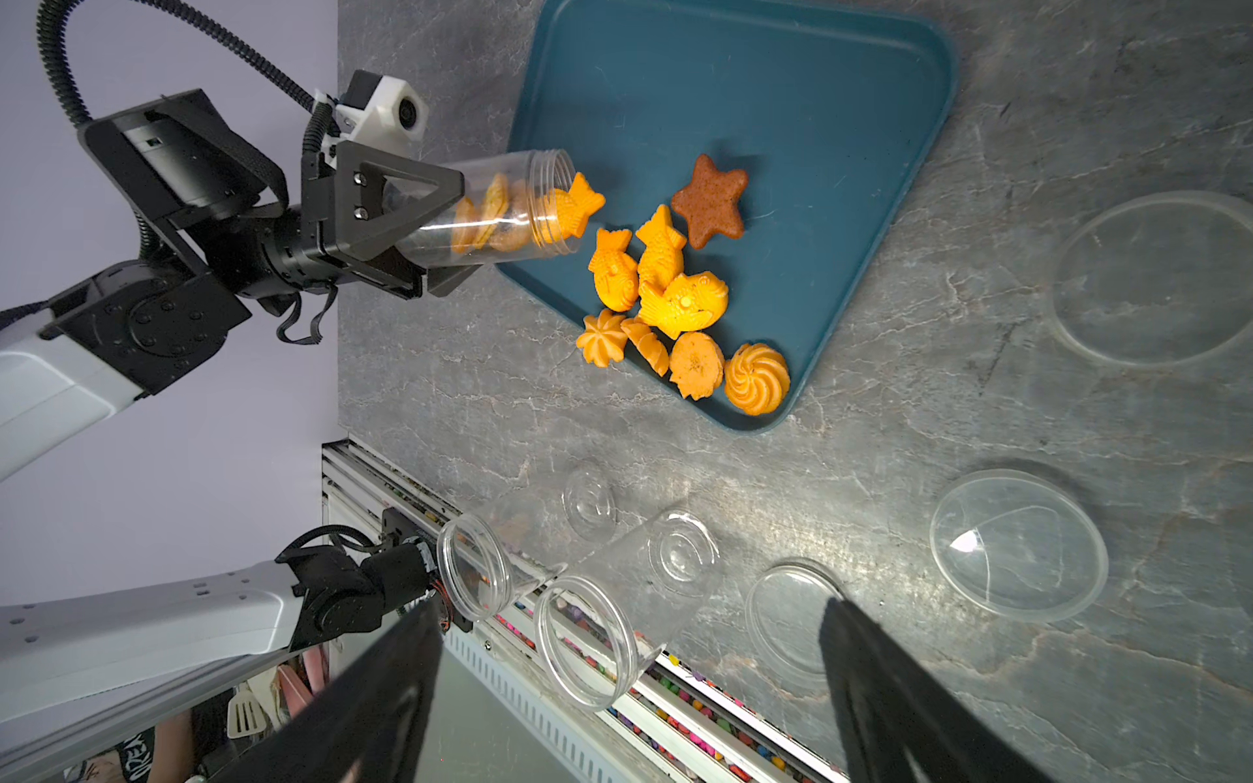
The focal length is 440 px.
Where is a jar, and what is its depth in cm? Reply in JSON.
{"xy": [534, 179], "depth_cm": 25.5}
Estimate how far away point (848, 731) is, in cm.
9.0
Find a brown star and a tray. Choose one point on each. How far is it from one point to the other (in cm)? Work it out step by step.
Brown star: at (712, 203), depth ≈ 27.0 cm
Tray: at (778, 100), depth ≈ 25.9 cm
Offset in the image plane ≈ 6.4 cm
Depth offset = 27.0 − 25.9 = 1.1 cm
Distance = √(offset in the image plane² + depth offset²) = √(6.4² + 1.1²) = 6.5 cm
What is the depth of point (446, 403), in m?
0.496
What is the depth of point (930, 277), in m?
0.226
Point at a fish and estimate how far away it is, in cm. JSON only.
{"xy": [576, 206], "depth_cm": 26.2}
